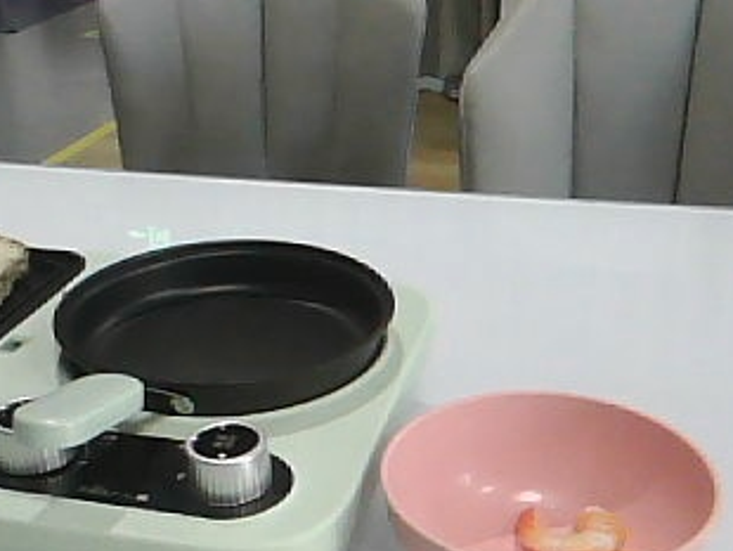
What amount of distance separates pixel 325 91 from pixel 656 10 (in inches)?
24.85

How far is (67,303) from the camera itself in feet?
1.876

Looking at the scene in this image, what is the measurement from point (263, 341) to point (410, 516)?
0.474 feet

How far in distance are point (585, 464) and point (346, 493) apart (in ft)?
0.397

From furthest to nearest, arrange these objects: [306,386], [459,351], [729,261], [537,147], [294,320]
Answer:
[537,147] > [729,261] > [459,351] > [294,320] > [306,386]

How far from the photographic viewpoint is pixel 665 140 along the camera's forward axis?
4.426ft

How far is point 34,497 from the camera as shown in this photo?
0.445m

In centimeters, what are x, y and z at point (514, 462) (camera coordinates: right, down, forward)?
(6.6, 8.3, 51.3)

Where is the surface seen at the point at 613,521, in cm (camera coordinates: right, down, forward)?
(10.4, 10.3, 48.5)

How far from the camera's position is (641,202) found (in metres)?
1.363

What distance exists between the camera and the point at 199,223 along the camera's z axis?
0.888 meters

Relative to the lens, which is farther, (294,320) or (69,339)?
(294,320)

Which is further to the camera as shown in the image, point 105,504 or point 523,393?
point 523,393

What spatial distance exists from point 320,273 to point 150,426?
0.155 metres

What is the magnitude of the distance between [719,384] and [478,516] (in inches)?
8.41

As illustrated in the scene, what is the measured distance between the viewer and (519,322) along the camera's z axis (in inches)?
28.51

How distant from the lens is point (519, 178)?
4.334 ft

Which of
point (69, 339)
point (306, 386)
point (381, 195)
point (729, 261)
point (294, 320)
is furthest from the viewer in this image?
point (381, 195)

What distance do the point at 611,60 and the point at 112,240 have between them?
0.698 m

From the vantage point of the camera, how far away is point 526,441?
1.686 ft

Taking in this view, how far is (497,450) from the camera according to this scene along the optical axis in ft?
1.679

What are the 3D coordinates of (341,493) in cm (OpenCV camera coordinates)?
(-1.0, 8.5, 44.8)

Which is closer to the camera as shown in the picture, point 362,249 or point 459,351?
point 459,351
